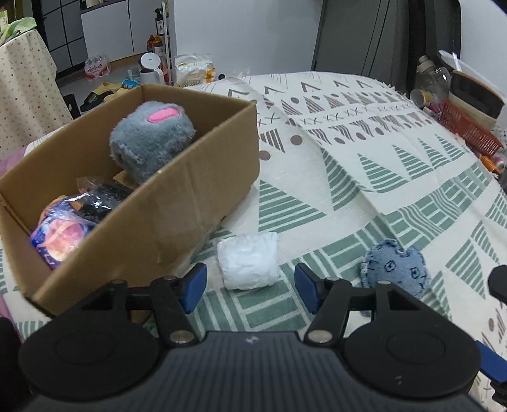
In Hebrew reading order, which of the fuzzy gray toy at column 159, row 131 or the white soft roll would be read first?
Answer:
the white soft roll
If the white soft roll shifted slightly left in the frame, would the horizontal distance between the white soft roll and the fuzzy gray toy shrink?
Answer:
yes
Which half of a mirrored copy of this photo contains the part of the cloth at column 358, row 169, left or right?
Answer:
left
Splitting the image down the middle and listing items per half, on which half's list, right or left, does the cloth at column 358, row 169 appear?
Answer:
right
